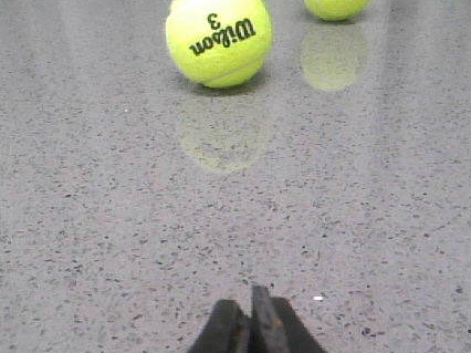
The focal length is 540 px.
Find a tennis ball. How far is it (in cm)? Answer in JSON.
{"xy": [219, 26], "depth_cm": 32.8}
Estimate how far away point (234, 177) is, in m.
0.268
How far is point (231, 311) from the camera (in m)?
0.109
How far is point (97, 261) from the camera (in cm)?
21.6
